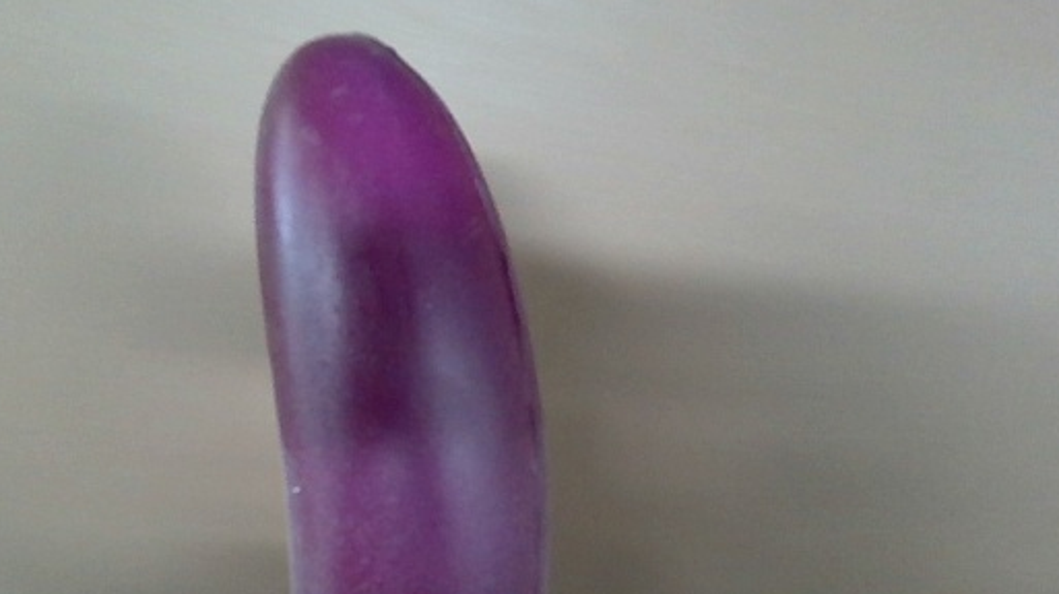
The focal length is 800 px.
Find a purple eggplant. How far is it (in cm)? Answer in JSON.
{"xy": [395, 331], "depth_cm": 9.8}
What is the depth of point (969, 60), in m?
0.186
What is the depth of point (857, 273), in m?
0.200
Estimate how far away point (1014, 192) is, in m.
0.195
